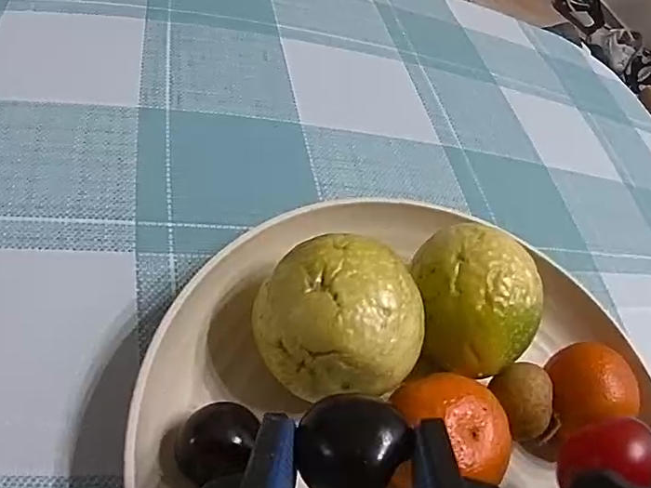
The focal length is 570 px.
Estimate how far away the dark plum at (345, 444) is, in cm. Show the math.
Real size ≈ 2.3 cm
Edges: (305, 414), (391, 479)
Apparent size = √((391 − 305)² + (479 − 414)²) = 108 px
Depth = focal length × real size ÷ apparent size = 570 × 2.3 ÷ 108 = 12.1 cm
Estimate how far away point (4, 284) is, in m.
0.163
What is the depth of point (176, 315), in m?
0.151
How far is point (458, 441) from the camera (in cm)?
15.5
